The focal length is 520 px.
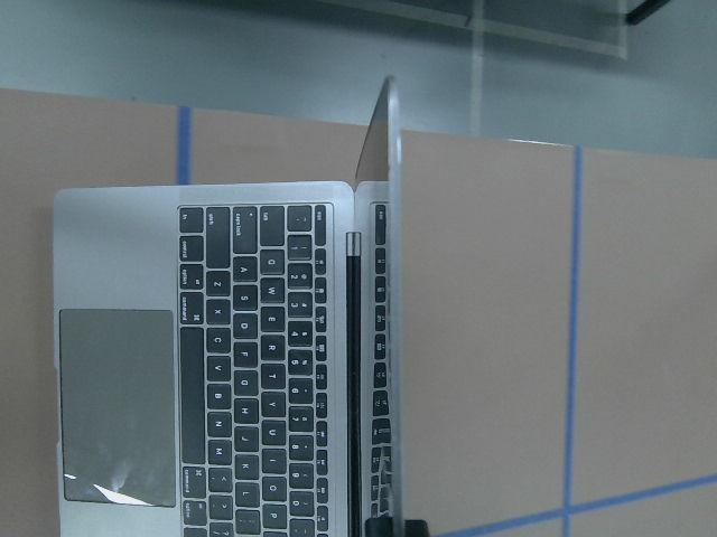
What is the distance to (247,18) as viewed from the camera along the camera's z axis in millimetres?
1250

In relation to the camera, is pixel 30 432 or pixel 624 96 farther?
pixel 624 96

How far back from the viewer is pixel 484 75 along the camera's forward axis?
149.8 cm

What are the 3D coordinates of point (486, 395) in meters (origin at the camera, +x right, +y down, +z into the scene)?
(0.128, 0.125, 0.521)

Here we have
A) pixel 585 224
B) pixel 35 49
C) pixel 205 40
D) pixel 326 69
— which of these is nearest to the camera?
pixel 585 224

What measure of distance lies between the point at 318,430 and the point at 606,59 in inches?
68.34

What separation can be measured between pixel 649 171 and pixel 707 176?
0.094 meters

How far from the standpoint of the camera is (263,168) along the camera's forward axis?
434 mm

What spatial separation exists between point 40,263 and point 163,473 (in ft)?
0.575

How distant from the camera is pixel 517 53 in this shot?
1.535 m

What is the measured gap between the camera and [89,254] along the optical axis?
1.147ft

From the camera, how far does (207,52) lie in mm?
1221

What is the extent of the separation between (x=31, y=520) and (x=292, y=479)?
0.671 feet

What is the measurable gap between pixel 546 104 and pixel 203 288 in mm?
1501

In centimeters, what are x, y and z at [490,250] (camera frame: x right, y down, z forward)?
(13.1, -2.0, 51.6)

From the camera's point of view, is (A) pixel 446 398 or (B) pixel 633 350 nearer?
(A) pixel 446 398

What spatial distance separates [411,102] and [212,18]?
544mm

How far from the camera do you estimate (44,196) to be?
37.6 cm

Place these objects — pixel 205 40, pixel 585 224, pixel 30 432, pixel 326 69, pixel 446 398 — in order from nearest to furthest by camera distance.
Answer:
pixel 30 432, pixel 446 398, pixel 585 224, pixel 205 40, pixel 326 69

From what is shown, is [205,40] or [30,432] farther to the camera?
[205,40]

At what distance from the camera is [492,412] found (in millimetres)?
524

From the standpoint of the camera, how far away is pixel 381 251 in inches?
7.69

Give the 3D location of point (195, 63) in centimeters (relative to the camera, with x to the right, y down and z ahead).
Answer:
(-38.0, -48.5, 121.2)
